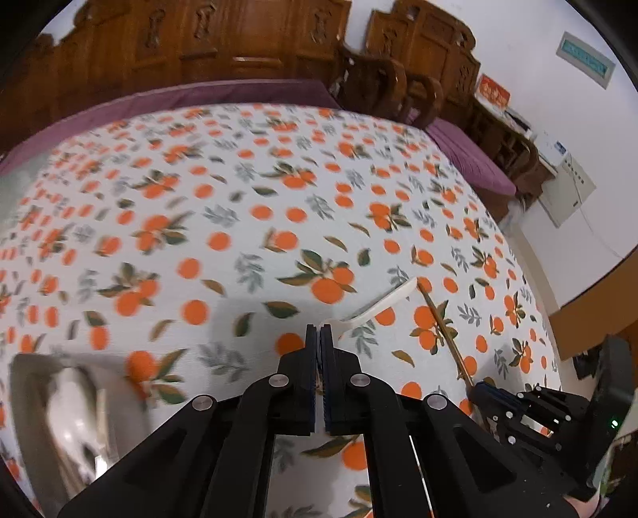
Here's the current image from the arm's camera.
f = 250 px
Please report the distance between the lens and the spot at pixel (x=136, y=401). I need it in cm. 12.2 centimeters
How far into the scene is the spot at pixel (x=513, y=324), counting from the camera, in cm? 24.3 centimeters
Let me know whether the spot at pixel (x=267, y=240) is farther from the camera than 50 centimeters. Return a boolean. False
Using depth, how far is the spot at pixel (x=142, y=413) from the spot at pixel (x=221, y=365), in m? 0.077 meters
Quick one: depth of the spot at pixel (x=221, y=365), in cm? 15.7 centimeters
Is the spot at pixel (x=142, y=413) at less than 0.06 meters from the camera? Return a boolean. False
